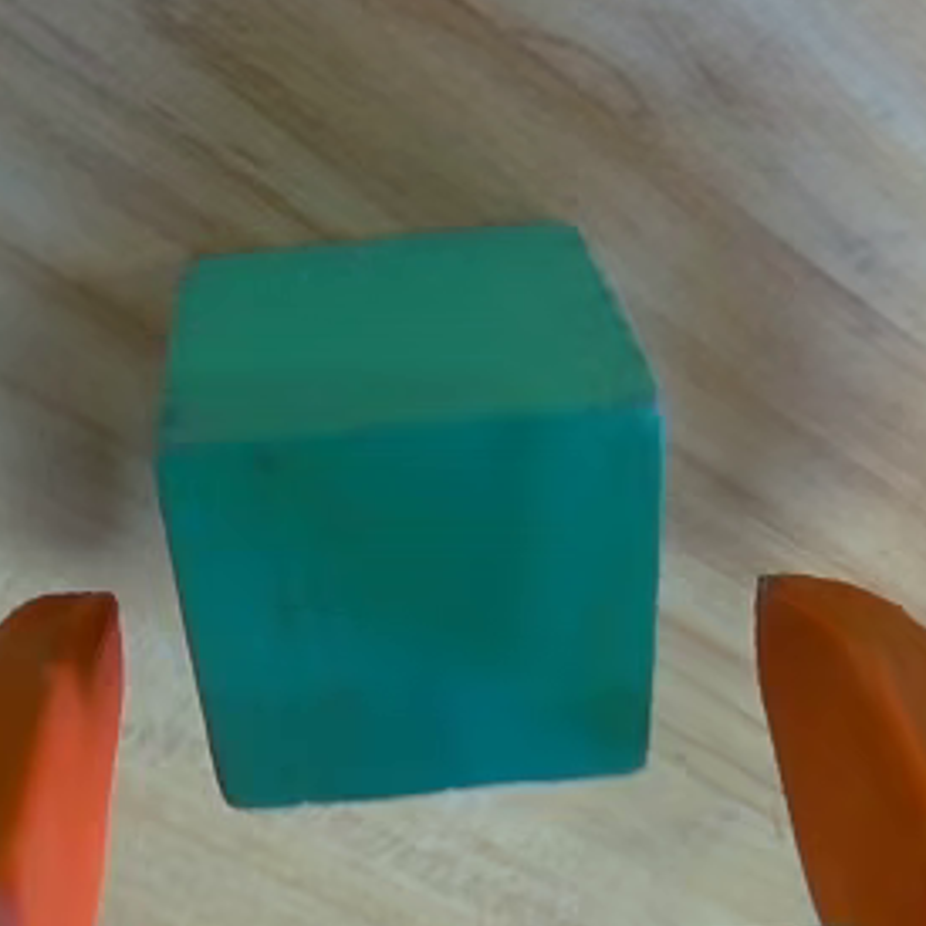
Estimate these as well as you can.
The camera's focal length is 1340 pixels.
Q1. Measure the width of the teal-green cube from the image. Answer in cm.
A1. 4.0

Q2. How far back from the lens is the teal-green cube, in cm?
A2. 10.4

